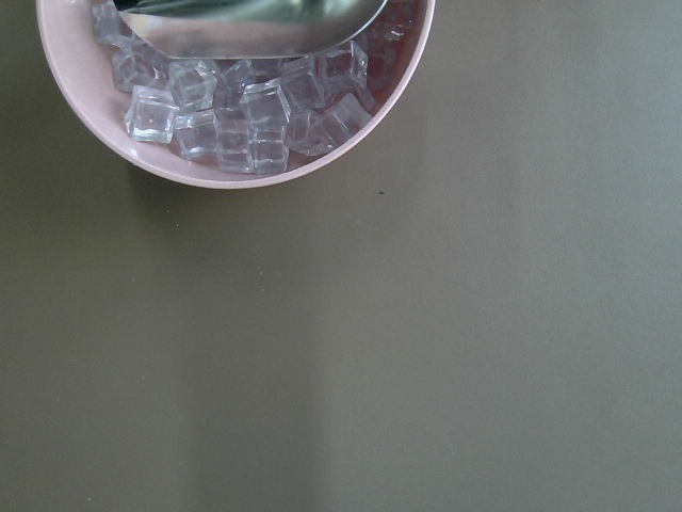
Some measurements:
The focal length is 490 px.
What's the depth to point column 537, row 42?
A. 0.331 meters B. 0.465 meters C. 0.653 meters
A. 0.331 meters
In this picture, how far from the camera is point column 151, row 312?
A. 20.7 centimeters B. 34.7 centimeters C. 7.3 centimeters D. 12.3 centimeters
B. 34.7 centimeters
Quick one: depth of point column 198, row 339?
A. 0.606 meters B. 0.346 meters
B. 0.346 meters
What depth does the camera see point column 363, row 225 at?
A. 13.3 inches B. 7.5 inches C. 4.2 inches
A. 13.3 inches
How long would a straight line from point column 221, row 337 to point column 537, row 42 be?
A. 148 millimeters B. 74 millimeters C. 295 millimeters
C. 295 millimeters
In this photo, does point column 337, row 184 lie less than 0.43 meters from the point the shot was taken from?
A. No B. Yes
B. Yes
